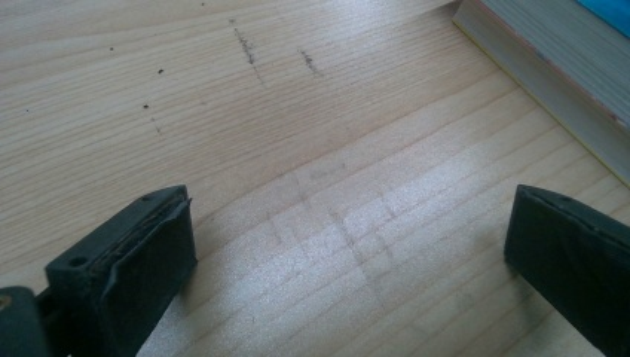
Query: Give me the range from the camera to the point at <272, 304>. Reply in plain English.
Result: The camera is separated from the point at <272, 304> by 3.6 inches.
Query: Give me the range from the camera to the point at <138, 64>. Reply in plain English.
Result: The camera is separated from the point at <138, 64> by 5.2 inches.
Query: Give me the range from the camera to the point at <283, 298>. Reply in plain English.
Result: The camera is separated from the point at <283, 298> by 3.6 inches.
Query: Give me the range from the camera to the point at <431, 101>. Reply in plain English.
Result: The camera is separated from the point at <431, 101> by 4.8 inches.
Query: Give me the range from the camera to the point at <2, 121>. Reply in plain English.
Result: The camera is separated from the point at <2, 121> by 4.7 inches.
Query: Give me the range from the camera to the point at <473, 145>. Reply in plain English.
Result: The camera is separated from the point at <473, 145> by 4.5 inches.
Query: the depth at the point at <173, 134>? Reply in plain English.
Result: From the lens, the point at <173, 134> is about 4.6 inches away.
